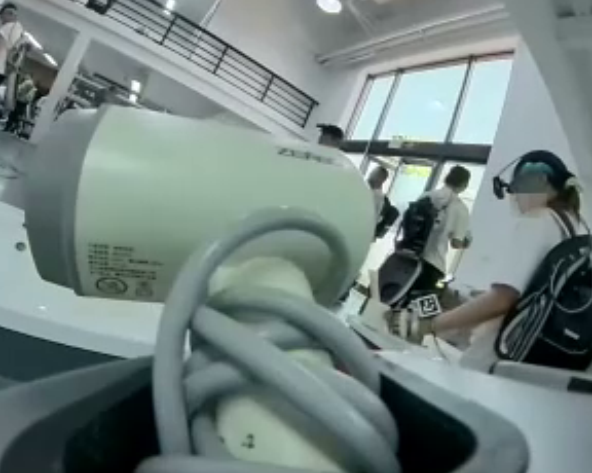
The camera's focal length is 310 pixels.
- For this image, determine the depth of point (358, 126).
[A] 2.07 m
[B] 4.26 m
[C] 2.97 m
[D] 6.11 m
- D
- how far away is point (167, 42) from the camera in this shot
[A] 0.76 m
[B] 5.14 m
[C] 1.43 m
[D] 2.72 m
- B
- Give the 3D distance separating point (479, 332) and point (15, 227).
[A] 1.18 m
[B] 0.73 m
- A
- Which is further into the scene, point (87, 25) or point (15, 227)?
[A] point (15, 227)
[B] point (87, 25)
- B
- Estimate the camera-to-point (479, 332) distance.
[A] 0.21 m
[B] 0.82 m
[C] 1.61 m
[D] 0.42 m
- B
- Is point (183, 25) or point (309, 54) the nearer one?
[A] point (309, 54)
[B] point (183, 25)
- B
